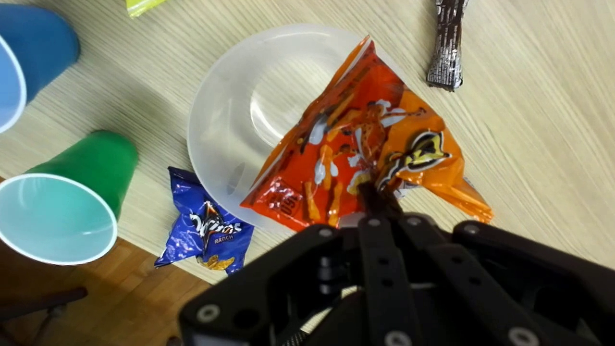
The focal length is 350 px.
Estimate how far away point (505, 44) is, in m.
0.371
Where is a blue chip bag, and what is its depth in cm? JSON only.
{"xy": [210, 236], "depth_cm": 40.1}
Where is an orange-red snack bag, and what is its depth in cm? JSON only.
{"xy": [368, 136], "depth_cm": 16.2}
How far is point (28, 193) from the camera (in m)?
0.305
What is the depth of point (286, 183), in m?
0.171
